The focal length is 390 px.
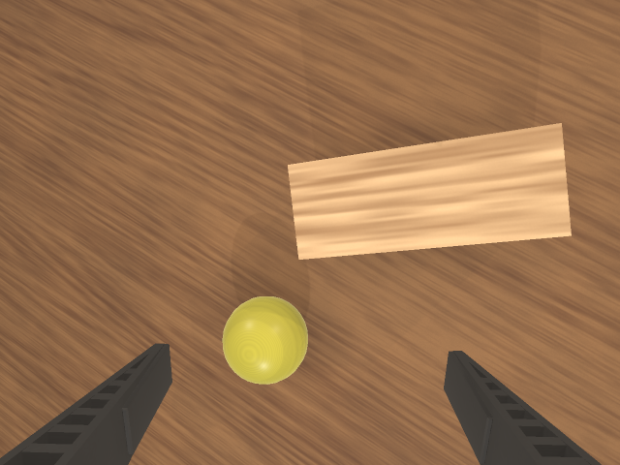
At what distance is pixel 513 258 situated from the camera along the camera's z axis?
9.69 inches

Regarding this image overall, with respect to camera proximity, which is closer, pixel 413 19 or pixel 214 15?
pixel 413 19

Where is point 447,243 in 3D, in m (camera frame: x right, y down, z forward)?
(0.066, 0.005, 0.187)

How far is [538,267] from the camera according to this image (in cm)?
24.3

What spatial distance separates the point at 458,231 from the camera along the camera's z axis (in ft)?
0.607

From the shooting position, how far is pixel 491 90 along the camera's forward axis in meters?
0.242

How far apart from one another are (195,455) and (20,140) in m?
0.303

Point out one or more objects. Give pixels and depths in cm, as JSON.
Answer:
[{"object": "ball", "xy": [264, 340], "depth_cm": 23.4}, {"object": "block", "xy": [433, 195], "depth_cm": 18.7}]

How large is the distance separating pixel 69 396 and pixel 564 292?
0.397 metres

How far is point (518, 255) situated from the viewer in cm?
24.5

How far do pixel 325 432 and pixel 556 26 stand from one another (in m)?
0.306

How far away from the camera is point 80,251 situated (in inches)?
12.91

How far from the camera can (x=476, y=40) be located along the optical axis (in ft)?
0.795

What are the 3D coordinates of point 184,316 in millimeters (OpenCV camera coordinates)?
(-99, 66, 308)

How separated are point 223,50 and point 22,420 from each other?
0.372 m

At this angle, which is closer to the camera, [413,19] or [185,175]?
[413,19]

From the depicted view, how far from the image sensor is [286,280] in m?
0.285

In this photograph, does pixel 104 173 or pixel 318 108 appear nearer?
pixel 318 108
